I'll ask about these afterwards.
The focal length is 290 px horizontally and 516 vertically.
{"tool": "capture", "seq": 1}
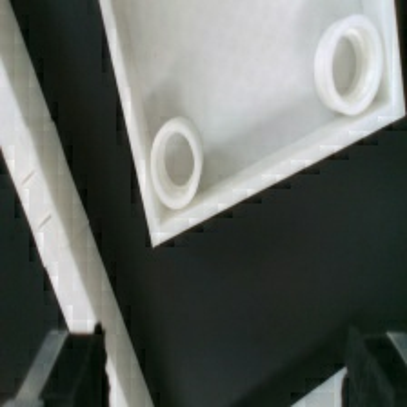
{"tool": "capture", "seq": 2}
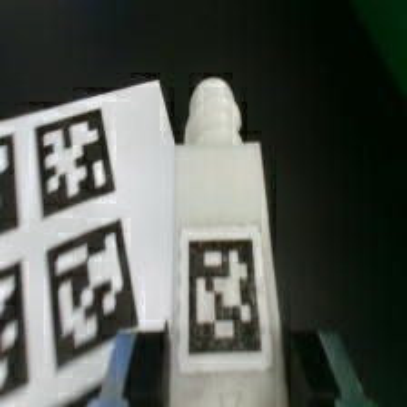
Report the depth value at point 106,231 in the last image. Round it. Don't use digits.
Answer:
Eight inches
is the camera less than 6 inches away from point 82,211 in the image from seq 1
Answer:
Nope
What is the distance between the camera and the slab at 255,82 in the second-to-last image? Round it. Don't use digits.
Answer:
Eight inches
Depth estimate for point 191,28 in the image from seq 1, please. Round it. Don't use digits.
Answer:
Eight inches
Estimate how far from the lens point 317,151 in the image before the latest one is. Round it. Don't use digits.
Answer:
Seven inches
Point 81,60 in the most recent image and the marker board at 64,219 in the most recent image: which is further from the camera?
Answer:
Point 81,60 in the most recent image
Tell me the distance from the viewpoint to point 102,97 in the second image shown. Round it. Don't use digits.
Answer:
Nine inches
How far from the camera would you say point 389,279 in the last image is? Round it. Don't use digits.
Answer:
Nine inches
